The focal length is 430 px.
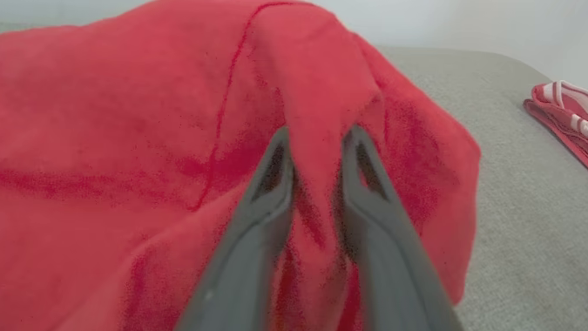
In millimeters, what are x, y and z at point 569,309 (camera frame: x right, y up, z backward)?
(179, -94, -272)

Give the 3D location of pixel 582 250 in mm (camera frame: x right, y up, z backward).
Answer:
(226, -67, -325)

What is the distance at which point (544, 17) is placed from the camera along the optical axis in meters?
0.750

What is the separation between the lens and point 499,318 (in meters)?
0.243

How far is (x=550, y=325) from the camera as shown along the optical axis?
255 millimetres

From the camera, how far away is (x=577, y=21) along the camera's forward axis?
79.9 centimetres

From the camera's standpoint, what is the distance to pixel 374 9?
1.900ft

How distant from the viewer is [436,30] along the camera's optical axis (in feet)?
2.151

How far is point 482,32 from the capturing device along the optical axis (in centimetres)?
70.4

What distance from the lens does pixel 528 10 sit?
0.714 m

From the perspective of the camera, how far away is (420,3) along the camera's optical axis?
603 millimetres
